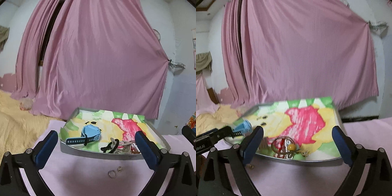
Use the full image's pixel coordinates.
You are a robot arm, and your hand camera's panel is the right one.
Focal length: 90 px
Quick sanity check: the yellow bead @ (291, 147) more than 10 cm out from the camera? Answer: Yep.
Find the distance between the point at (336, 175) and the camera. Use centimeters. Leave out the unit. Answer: 11.0
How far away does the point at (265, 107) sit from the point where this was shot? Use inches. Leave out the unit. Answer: 16.3
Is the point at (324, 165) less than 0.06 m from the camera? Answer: Nope.
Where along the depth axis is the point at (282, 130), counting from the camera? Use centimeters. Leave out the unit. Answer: 26.5
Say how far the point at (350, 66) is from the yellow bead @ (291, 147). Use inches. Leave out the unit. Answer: 36.8
